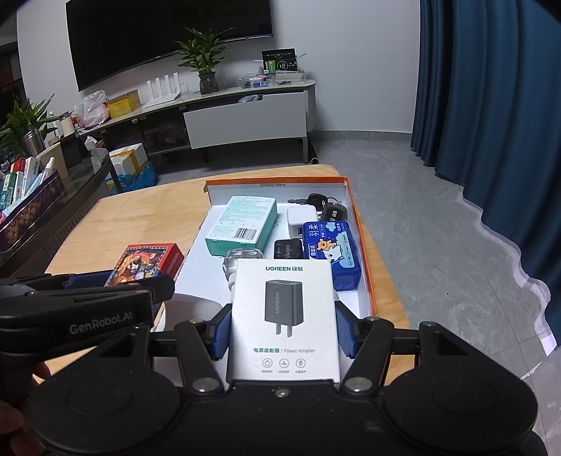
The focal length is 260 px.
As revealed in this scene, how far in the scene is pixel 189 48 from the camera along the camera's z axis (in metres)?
1.022

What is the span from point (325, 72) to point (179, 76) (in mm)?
916

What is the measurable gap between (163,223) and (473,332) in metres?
0.841

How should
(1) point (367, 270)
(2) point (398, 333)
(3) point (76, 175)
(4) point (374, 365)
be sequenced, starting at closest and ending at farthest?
(4) point (374, 365), (2) point (398, 333), (1) point (367, 270), (3) point (76, 175)

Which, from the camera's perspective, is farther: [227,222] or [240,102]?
[240,102]

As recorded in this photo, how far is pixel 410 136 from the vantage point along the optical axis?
5.266 feet

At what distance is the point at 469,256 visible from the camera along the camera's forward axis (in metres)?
0.808

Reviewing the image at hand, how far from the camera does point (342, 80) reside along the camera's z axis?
137.9cm

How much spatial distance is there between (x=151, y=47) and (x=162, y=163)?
80.8 centimetres

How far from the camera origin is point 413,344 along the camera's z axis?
81 mm

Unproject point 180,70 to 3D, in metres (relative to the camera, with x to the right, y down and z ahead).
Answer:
(-0.637, -1.091, 1.268)

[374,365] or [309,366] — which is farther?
[309,366]

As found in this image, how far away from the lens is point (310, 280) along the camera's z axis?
13.9cm

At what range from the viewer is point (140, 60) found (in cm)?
115.0

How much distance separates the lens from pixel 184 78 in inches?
51.70

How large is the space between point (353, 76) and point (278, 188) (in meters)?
1.429

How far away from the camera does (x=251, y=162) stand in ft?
4.804

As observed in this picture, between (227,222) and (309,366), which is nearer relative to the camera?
(309,366)

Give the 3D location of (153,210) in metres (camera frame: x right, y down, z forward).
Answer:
(-0.250, -0.069, 0.460)

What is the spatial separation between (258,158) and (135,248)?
4.610ft

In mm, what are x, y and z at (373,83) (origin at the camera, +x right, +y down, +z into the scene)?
(584, -1041, 1370)

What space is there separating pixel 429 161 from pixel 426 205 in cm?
47.3

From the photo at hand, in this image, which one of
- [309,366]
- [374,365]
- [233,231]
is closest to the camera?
[374,365]
